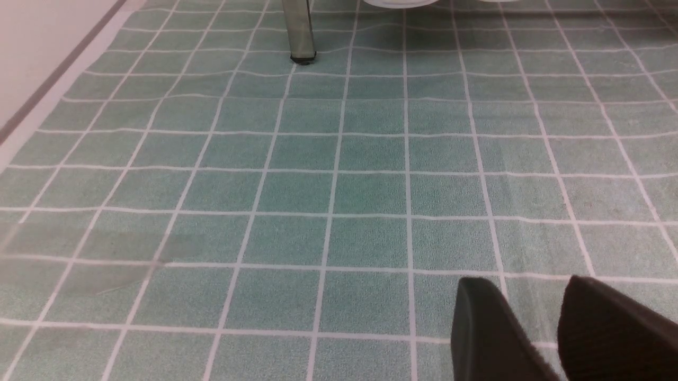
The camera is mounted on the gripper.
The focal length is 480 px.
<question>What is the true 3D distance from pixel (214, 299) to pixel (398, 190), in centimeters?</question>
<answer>12 cm.</answer>
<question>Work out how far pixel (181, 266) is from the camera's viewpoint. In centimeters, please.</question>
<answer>24 cm.</answer>
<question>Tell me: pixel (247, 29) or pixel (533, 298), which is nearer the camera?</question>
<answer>Pixel (533, 298).</answer>
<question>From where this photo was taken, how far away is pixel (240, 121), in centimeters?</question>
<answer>32 cm.</answer>
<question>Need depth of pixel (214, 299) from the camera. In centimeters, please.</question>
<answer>23 cm.</answer>
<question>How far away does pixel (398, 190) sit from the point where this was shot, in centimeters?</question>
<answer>27 cm.</answer>
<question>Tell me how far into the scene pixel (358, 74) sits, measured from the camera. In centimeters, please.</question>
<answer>36 cm.</answer>
